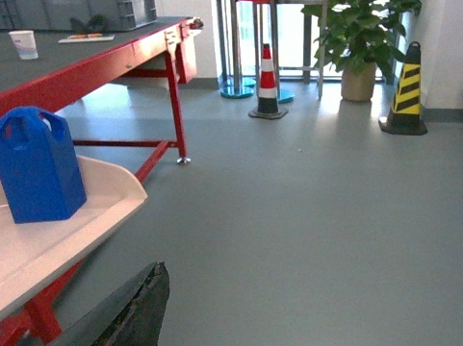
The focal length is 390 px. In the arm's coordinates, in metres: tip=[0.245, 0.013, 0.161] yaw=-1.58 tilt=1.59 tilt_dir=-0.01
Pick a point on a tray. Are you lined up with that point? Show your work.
Tray: pixel (31, 240)
Where the gripper would land, going straight down: below the picture
Error right in the picture ~ -0.200 m
Error up in the picture ~ 0.147 m
Picture right, in the arm's axes = (cos(yaw), sin(yaw)) = (cos(-1.58), sin(-1.58)) = (-0.009, -1.000)
Picture up, in the arm's axes = (-sin(yaw), cos(yaw)) = (1.000, -0.009)
Move = error right * picture right + error up * picture up = -0.200 * (-0.009, -1.000) + 0.147 * (1.000, -0.009) = (0.149, 0.199) m
New position = tip + move = (0.245, 0.013) + (0.149, 0.199) = (0.394, 0.212) m
Distance to move = sqrt(0.149**2 + 0.199**2) = 0.249 m
Lined up (within 0.02 m)? 0.249 >= 0.02, so no
